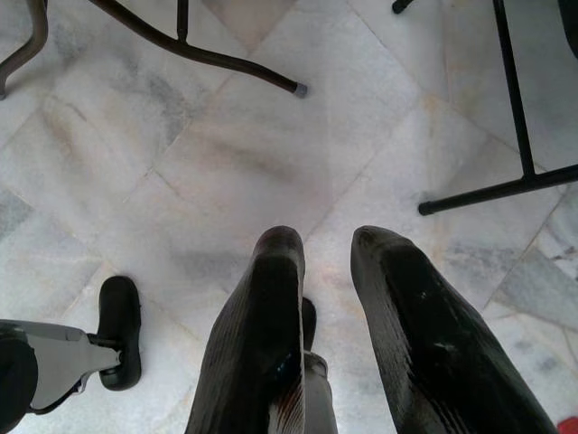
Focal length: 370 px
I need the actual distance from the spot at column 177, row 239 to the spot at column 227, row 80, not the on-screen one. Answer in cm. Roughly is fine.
33
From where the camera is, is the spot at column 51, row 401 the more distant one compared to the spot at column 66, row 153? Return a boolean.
false
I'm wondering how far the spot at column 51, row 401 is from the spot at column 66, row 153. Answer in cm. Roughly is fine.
49
